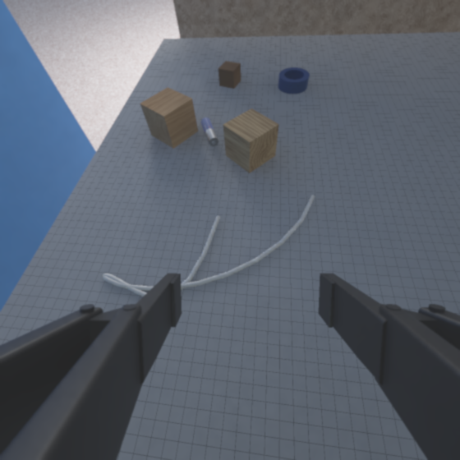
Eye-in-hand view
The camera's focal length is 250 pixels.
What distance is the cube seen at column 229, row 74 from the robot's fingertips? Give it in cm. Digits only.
41

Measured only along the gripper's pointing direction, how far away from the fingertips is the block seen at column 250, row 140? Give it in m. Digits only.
0.16

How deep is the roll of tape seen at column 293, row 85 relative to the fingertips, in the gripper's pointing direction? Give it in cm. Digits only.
29

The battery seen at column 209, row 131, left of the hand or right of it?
left

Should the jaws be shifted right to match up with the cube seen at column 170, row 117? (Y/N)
N

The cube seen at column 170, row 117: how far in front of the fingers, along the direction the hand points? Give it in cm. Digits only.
20

